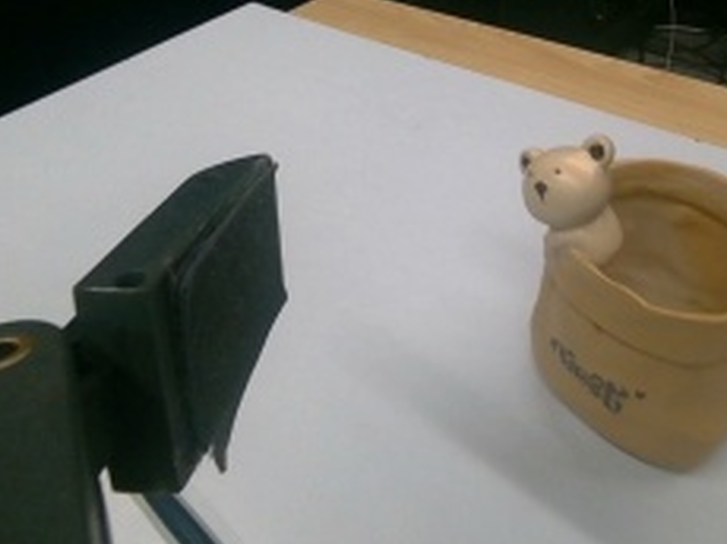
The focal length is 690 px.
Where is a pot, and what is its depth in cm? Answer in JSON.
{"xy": [649, 333], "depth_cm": 19.4}
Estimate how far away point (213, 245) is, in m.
0.078
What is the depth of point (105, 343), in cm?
6.8
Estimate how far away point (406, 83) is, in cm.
46.6
